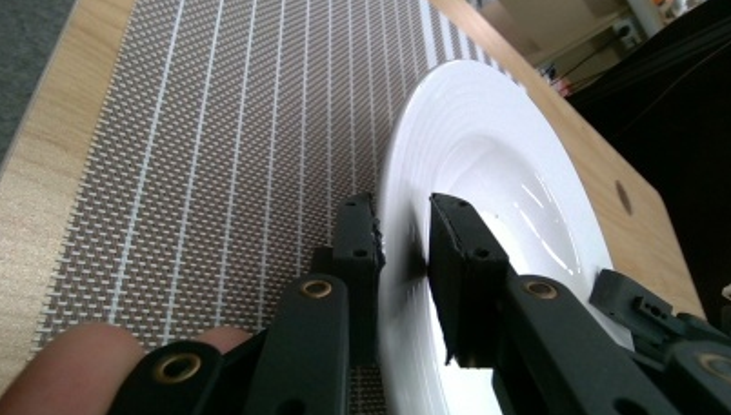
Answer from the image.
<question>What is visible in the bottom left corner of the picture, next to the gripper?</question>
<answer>Human fingertips</answer>
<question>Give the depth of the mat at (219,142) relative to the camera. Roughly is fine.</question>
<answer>13 cm</answer>
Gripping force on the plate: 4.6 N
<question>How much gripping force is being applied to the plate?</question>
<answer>The gripping force on the plate is 4.6 N.</answer>
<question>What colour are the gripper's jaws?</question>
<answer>Black</answer>
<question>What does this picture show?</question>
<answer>A black gripper holds the rim of a tilted white plate above a striped woven mat on a wooden table, with someone's fingertips at the lower left.</answer>
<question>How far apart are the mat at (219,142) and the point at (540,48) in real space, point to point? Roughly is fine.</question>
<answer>205 cm</answer>
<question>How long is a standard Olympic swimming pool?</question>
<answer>50 metres</answer>
